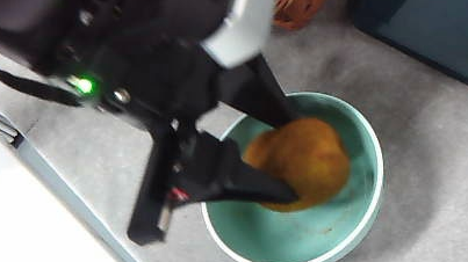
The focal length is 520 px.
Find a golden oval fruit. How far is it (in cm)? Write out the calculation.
Pixel: (304, 165)
Edge pixels: (284, 127), (315, 205)
Size in the image = sqrt((315 - 284)^2 + (205 - 127)^2) = 84 px
Actual size ≈ 5.1 cm
Distance from the camera = focal length * actual size / size in the image = 520 * 5.1 / 84 = 31.6 cm
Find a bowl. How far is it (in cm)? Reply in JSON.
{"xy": [359, 226], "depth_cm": 29.0}
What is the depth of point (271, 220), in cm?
36.2
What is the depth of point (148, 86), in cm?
22.6
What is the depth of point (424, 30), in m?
0.39
